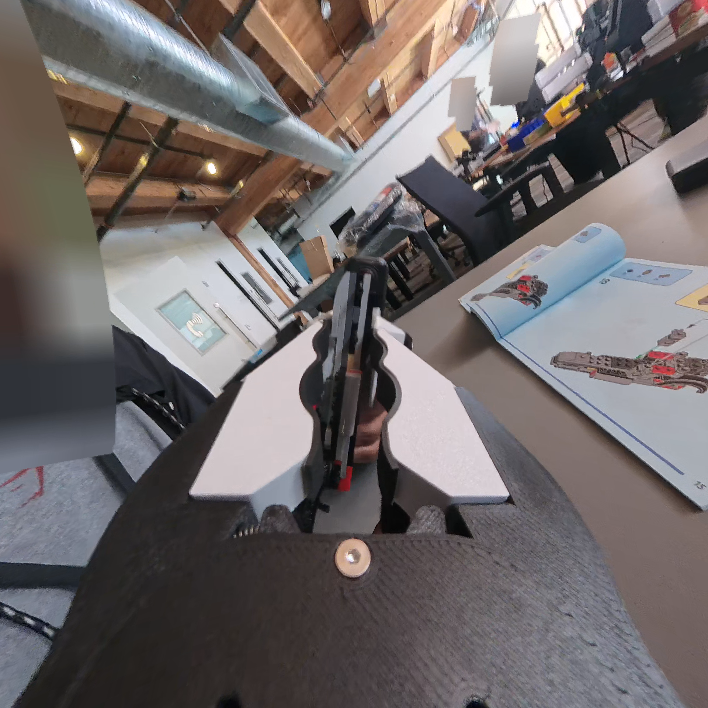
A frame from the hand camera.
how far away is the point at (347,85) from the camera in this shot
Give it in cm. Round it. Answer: about 479 centimetres
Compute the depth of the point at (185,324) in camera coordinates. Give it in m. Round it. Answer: about 4.13 metres
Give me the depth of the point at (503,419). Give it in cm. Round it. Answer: about 22 centimetres
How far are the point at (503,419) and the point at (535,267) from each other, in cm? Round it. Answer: about 16 centimetres
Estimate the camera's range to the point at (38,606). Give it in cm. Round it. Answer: about 19 centimetres
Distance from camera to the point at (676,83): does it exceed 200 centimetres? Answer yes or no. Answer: no
